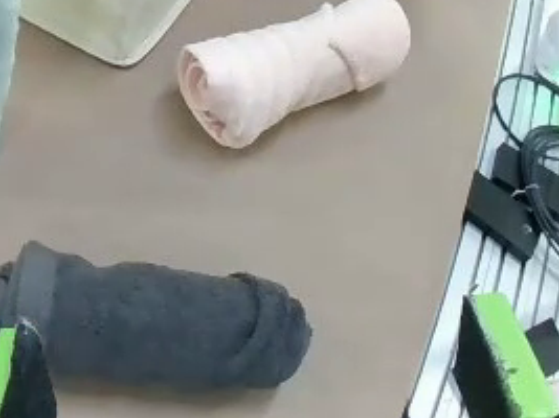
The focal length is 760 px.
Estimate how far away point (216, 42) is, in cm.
59.6
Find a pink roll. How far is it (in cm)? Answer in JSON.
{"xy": [243, 80], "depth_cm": 57.4}
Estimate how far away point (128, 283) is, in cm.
45.4
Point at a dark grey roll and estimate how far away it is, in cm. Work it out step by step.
Location: (126, 322)
Endpoints: (139, 384), (156, 267)
Span in pixels = sqrt((156 - 139)**2 + (384 - 267)**2) = 118 px
Actual span ~ 7.5 cm
Depth = focal length * actual span / span in pixels = 760 * 7.5 / 118 = 48.3 cm
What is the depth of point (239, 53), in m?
0.586
